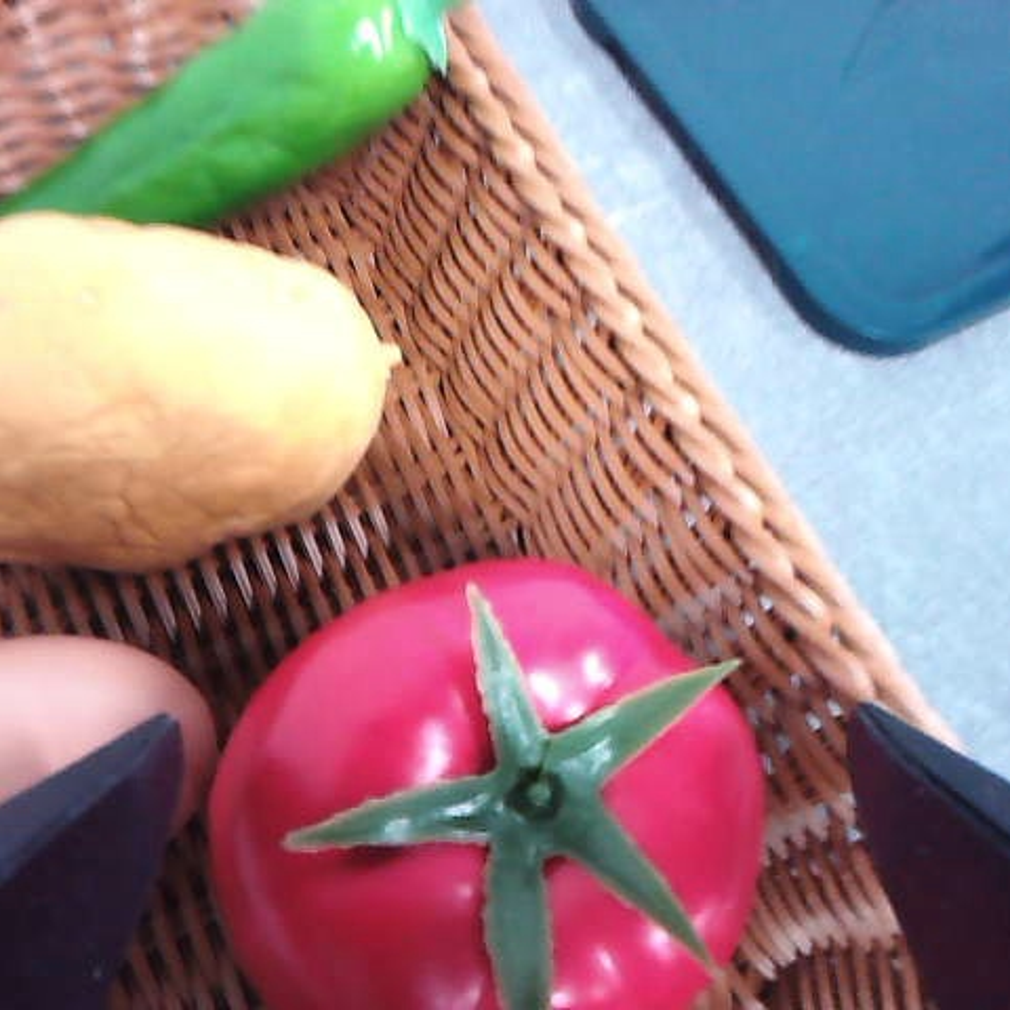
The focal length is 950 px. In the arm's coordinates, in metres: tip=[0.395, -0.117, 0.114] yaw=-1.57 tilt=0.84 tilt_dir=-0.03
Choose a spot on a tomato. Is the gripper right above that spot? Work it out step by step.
Tomato: pixel (493, 790)
Where the gripper would land: (525, 748)
Offset right in the picture ≈ -0.004 m
Offset up in the picture ≈ -0.005 m
Picture right, in the arm's axes = (cos(yaw), sin(yaw)) = (cos(-1.57), sin(-1.57)) = (0.001, -1.000)
Picture up, in the arm's axes = (-sin(yaw), cos(yaw)) = (1.000, 0.001)
Move = offset right × picture right + offset up × picture up = -0.004 × (0.001, -1.000) + (-0.005) × (1.000, 0.001) = (-0.005, 0.004) m
Target = tip + move = (0.395, -0.117) + (-0.005, 0.004) = (0.390, -0.113) m
Length of the move = √((-0.005)² + 0.004²) = 0.006 m
Lined up (within 0.02 m)? 0.006 < 0.02, so yes
